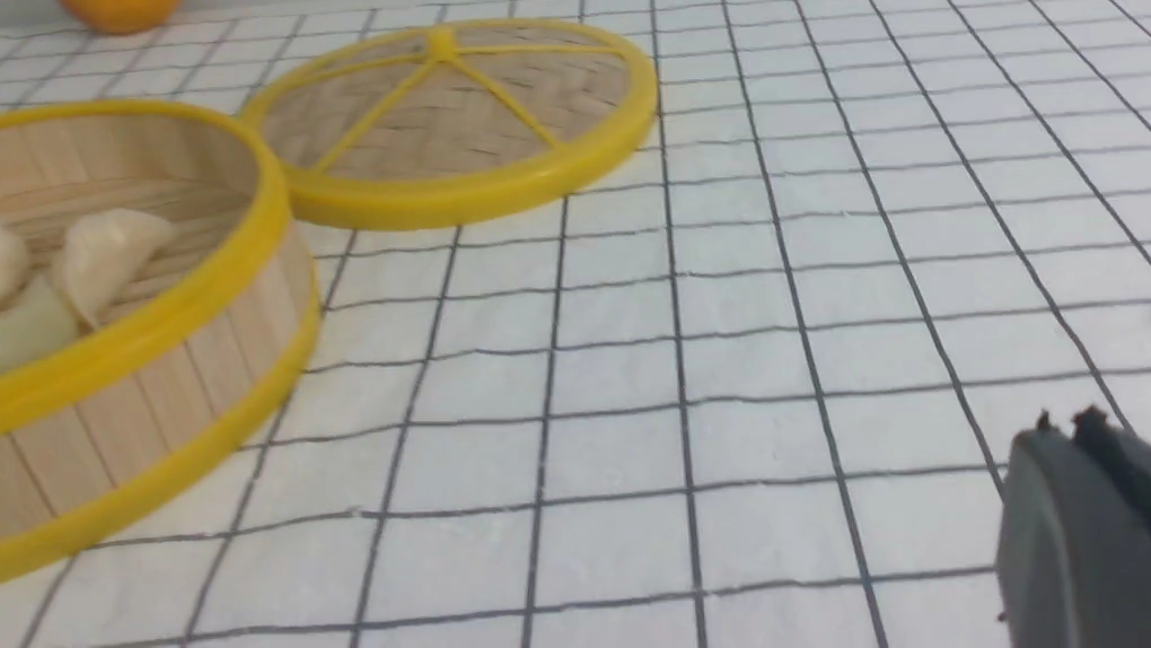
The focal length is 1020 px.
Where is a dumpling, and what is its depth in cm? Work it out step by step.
Pixel: (115, 237)
Edges: (66, 297), (139, 211)
Size in the image = sqrt((139 - 66)**2 + (297 - 211)**2) = 113 px
Physical size ~ 4.5 cm
Depth = focal length * physical size / size in the image = 1020 * 4.5 / 113 = 40.6 cm
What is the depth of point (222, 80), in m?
0.628
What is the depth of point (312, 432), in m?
0.360
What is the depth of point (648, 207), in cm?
47.3
